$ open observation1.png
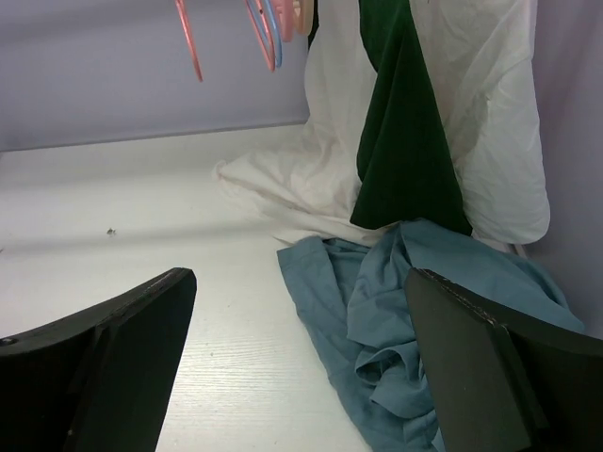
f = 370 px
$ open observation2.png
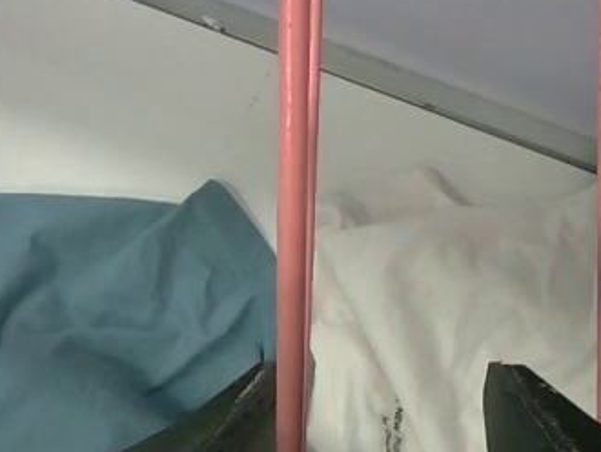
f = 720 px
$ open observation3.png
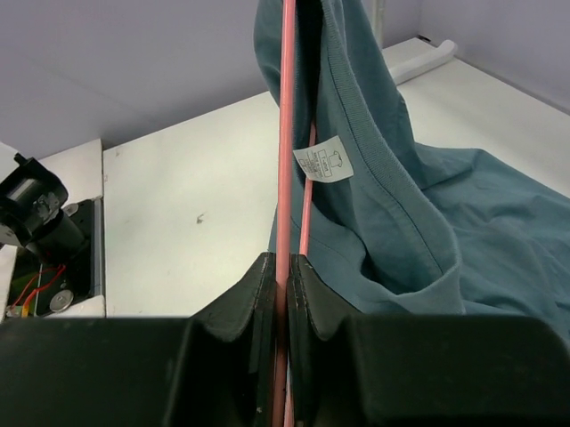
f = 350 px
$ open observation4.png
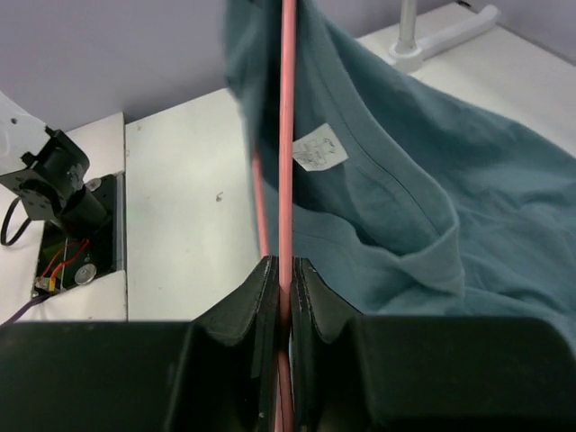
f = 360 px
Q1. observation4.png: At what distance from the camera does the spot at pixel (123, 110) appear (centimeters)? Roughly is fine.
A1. 70 cm

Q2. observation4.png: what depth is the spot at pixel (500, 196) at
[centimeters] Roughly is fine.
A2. 37 cm

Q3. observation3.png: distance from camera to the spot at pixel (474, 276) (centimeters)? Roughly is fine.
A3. 34 cm

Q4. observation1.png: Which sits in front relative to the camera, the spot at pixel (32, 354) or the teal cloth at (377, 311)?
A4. the spot at pixel (32, 354)

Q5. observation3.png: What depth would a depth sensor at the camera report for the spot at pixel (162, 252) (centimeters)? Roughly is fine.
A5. 47 cm

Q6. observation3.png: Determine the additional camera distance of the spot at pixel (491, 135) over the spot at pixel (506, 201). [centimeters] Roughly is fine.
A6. 12 cm

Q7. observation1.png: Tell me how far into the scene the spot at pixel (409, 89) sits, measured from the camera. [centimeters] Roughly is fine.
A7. 30 cm

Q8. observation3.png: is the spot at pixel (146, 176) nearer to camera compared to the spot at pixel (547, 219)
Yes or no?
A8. no

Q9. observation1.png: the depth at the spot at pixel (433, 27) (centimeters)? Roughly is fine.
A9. 36 cm

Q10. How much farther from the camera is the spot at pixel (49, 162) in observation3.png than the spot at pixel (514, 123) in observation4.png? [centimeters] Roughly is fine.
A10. 26 cm

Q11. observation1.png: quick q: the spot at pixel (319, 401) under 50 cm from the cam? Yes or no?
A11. yes

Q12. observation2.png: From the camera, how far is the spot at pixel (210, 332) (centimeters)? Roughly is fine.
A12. 47 cm

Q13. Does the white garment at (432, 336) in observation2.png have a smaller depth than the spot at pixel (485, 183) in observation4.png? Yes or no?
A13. no

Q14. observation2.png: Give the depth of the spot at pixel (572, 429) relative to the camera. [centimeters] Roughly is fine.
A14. 9 cm

